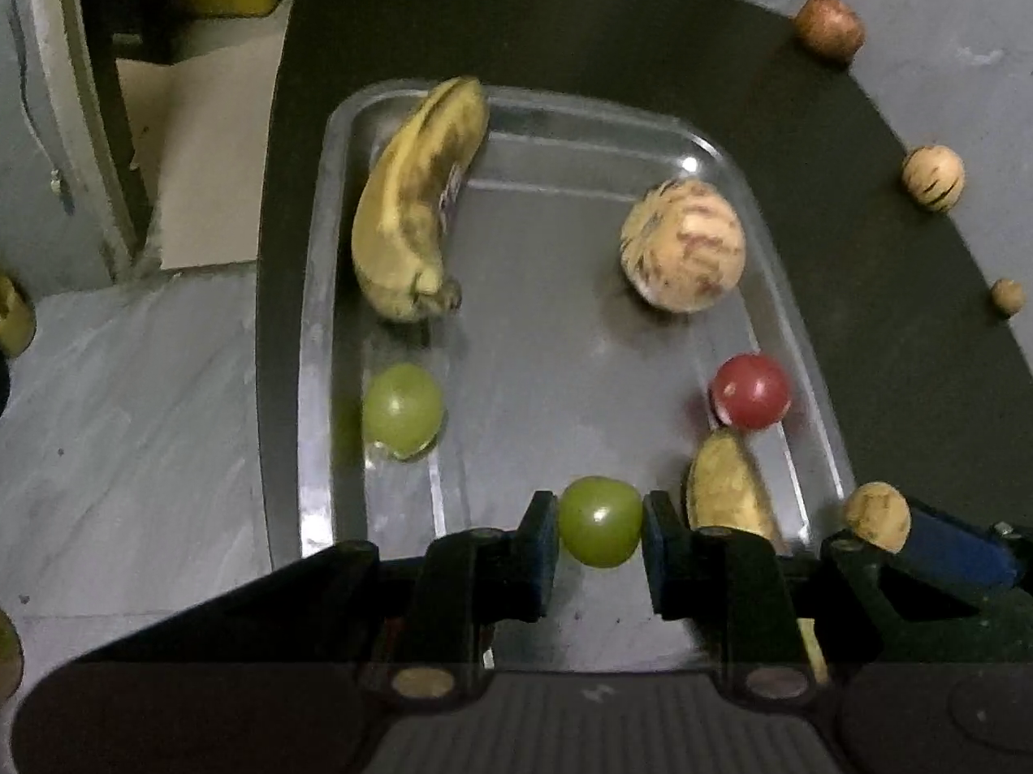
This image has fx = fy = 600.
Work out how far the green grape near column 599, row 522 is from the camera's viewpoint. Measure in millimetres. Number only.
143
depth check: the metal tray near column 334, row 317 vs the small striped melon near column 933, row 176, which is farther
small striped melon
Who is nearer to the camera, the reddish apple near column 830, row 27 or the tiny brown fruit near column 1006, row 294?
tiny brown fruit
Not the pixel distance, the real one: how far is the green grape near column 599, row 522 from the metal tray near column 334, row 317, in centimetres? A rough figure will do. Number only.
11
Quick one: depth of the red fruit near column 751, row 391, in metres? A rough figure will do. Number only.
0.22
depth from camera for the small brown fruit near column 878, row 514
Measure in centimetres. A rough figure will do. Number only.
18
